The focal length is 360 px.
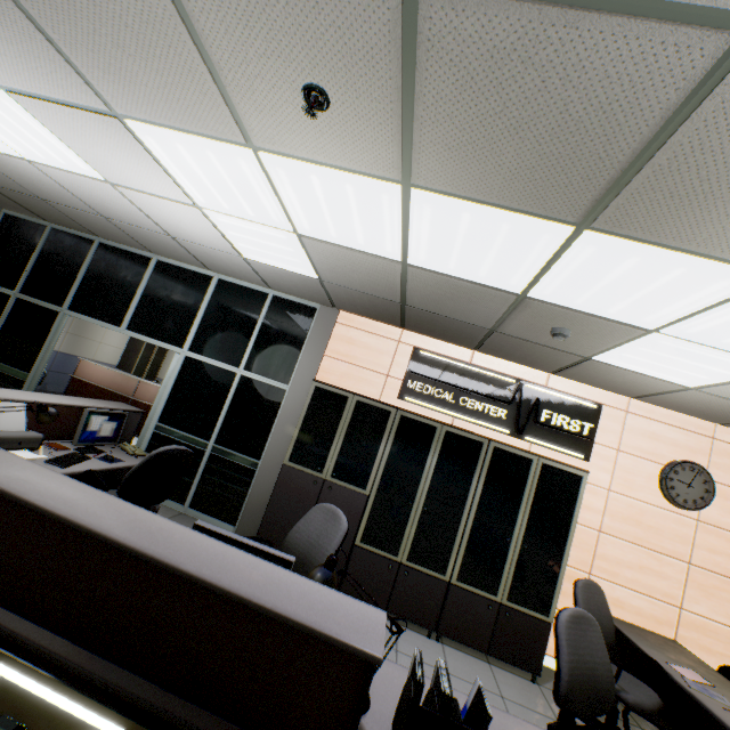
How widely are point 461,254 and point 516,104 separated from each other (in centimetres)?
125

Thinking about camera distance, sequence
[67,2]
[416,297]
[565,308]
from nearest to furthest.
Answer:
[67,2], [565,308], [416,297]

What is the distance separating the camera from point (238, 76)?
5.83 feet

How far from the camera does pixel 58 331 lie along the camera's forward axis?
222 inches

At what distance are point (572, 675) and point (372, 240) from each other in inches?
125

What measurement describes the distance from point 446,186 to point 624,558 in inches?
187

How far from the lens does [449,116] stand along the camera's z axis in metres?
1.60

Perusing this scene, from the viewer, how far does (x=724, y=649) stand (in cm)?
404

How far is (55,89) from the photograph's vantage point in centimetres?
238

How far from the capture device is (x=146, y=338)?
5410 millimetres

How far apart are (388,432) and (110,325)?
4519 millimetres

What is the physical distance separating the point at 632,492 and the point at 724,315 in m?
2.97

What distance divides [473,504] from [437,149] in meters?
3.55

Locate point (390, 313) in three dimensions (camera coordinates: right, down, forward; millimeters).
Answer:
(319, -644, 4531)

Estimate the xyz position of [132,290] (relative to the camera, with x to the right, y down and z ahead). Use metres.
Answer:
(-3.57, -1.15, 5.61)

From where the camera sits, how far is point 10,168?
4082mm

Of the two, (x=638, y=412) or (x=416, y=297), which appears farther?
(x=638, y=412)

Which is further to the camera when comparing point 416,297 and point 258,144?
point 416,297

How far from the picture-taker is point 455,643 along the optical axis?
3947mm

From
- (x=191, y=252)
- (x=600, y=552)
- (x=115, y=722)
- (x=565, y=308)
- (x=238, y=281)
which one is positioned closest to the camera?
(x=115, y=722)

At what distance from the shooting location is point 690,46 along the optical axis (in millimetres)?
1095

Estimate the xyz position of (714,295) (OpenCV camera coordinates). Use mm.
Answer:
(2071, -409, 2162)
